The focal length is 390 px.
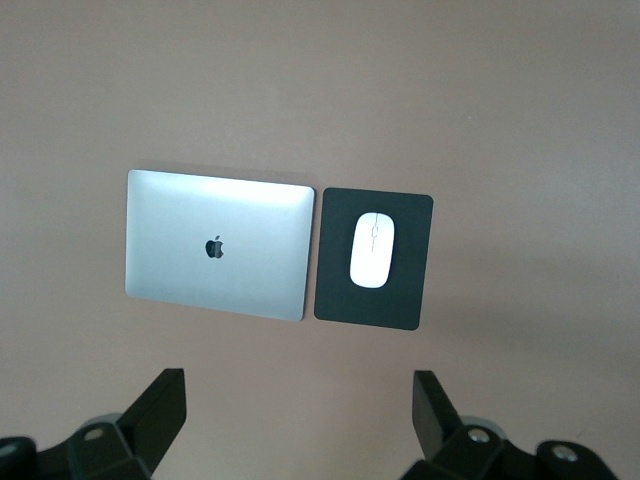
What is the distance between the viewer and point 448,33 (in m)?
0.54

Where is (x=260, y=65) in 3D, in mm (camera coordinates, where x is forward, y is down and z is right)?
(575, -267, -93)

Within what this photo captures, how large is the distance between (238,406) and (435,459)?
2.060ft

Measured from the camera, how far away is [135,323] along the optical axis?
656 mm

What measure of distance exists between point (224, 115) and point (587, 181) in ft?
1.76

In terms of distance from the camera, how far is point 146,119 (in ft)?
1.99

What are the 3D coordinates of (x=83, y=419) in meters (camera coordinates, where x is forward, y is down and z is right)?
(0.695, 0.317, -0.434)

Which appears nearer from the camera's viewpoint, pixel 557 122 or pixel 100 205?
pixel 557 122

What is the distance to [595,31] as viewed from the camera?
51.5 cm

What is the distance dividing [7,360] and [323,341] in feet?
1.91

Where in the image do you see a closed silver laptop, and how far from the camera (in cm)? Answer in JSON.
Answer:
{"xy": [215, 246], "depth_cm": 61.3}

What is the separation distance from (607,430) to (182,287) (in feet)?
2.28

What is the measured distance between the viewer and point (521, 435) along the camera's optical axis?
0.60m

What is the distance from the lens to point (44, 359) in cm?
68.9

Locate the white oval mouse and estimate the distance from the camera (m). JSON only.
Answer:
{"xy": [370, 250], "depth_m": 0.581}

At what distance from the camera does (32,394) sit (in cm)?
70.1

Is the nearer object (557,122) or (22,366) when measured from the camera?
(557,122)

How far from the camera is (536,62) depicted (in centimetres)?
52.8

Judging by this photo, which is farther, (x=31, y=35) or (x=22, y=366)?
(x=22, y=366)
